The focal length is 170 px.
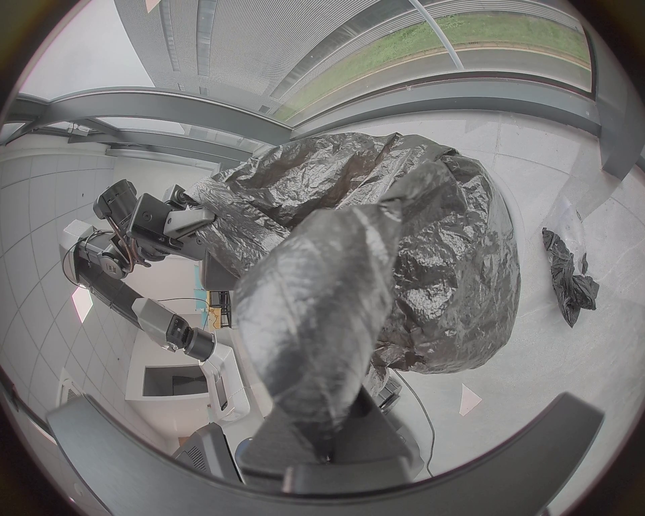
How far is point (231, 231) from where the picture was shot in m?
0.144

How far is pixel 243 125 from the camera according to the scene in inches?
34.11

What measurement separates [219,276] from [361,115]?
69.9 centimetres

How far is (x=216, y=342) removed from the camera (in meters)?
0.405

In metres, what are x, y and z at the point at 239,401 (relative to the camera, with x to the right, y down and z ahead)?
(-0.170, 0.295, 0.280)

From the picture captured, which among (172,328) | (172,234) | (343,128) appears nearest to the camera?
(172,234)

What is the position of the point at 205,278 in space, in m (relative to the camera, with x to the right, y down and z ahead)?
(-0.253, 0.041, 0.336)

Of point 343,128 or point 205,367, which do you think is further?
point 343,128

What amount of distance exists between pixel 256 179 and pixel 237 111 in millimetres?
1113

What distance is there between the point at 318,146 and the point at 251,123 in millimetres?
1087

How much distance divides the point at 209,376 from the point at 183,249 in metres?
0.392

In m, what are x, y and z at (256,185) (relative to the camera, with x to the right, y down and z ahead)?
(-0.069, -0.077, 0.169)

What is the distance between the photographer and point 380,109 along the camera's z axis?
444mm

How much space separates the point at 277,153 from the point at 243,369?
1.464 ft

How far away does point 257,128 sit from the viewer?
91.2 cm

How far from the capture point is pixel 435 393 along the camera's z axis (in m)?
0.319

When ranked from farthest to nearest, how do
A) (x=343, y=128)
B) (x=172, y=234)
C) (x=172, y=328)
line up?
(x=343, y=128), (x=172, y=328), (x=172, y=234)

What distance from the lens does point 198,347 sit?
36.9 centimetres

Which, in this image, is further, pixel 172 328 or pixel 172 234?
pixel 172 328

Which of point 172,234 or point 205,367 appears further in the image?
point 205,367

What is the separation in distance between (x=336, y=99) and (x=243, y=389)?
3.296 ft

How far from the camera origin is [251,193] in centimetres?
16.4

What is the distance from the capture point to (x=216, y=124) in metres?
0.792
